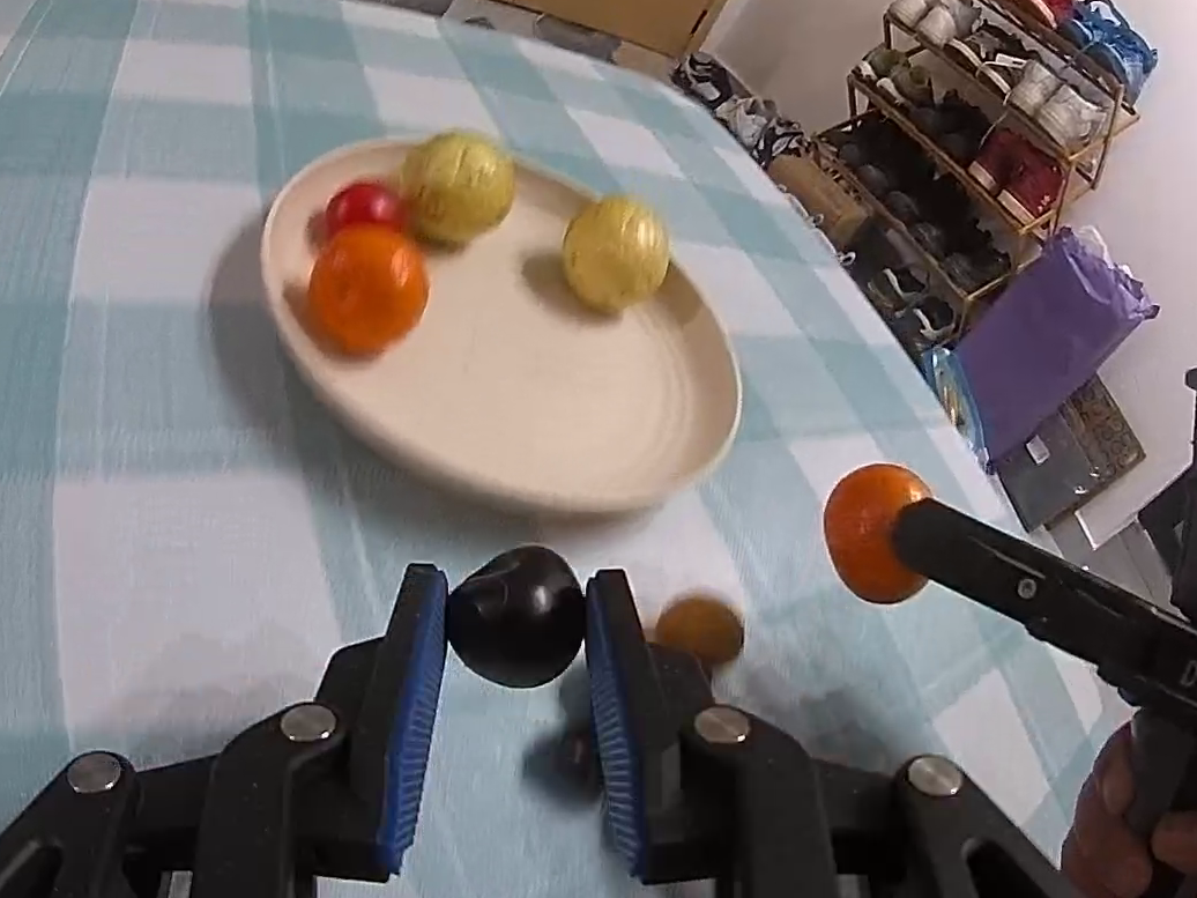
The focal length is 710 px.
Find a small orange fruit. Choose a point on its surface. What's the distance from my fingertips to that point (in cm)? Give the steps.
Where the fingertips would meet: pixel (516, 591), depth ≈ 13.1 cm
Small orange fruit: pixel (371, 272), depth ≈ 26.2 cm
Ahead = object depth − fingertip depth = 26.2 − 13.1 = 13.1 cm
Right of the fingertips ≈ -5.5 cm
Down from the fingertips ≈ -8.5 cm
Distance = √(ahead² + right² + down²) = √(13.1² + (-5.5)² + (-8.5)²) = 16.6 cm
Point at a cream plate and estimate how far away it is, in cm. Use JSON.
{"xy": [519, 396], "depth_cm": 30.5}
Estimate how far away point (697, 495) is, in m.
0.315
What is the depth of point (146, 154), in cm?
31.5
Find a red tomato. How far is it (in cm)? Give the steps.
Location: (371, 203)
Opposite edges: (325, 210), (403, 203)
Size in pixels = √((403 − 325)² + (210 − 203)²) = 78 px
Actual size ≈ 3.6 cm
Depth = focal length × actual size / size in pixels = 710 × 3.6 / 78 = 32.8 cm
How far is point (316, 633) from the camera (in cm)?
20.7
